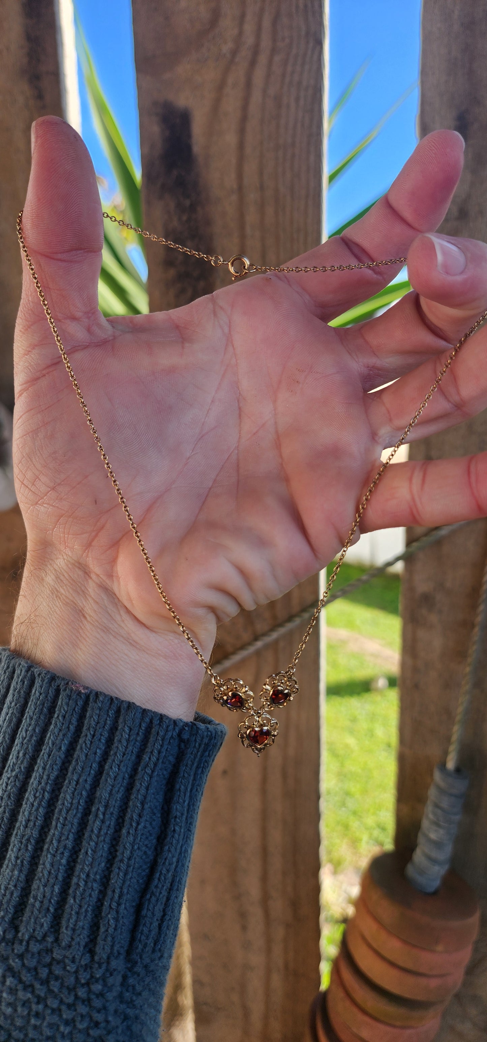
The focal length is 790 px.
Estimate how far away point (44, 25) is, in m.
0.28
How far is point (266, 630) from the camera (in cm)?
29.4
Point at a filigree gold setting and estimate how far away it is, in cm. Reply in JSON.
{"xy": [260, 715], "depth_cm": 23.9}
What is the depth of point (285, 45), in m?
0.26
